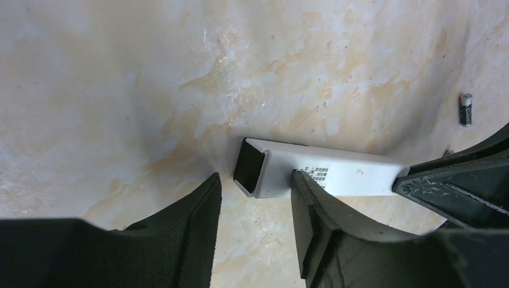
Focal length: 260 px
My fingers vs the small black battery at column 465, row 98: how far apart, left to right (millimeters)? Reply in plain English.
The lateral shift required before the jaws line up with the small black battery at column 465, row 98 is 220 mm right.
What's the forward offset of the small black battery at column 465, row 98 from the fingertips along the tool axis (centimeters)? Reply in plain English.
The small black battery at column 465, row 98 lies ahead of the gripper tips, along the gripper axis, by 13 cm.
